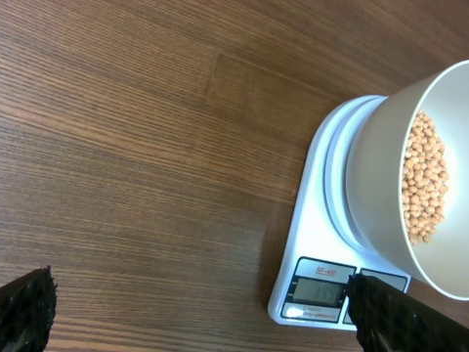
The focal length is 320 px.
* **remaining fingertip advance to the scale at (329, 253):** 0.14 m
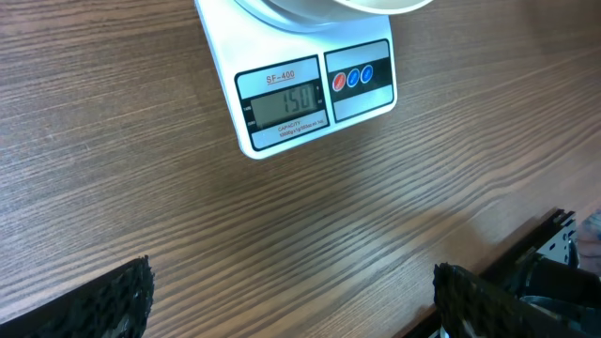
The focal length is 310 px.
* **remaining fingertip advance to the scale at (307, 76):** 0.16 m
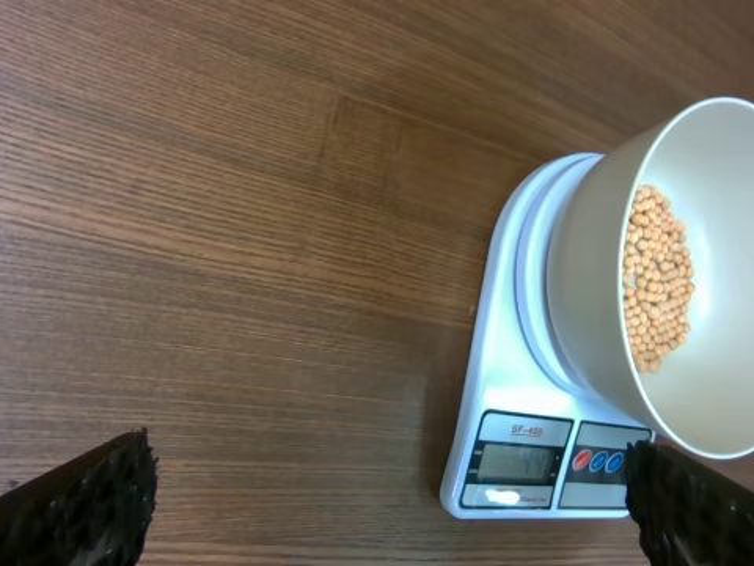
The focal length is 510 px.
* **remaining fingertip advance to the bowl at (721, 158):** 0.21 m
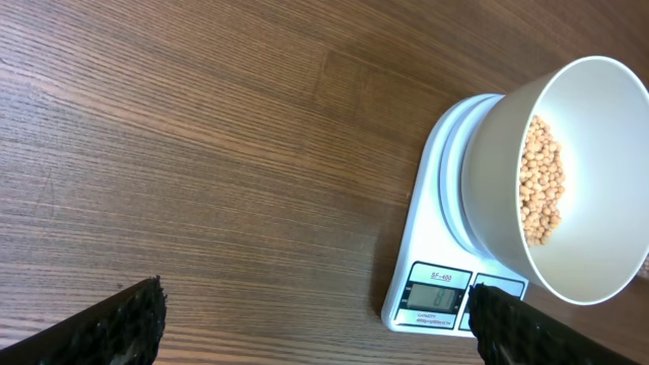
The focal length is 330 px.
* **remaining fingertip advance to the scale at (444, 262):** 0.14 m
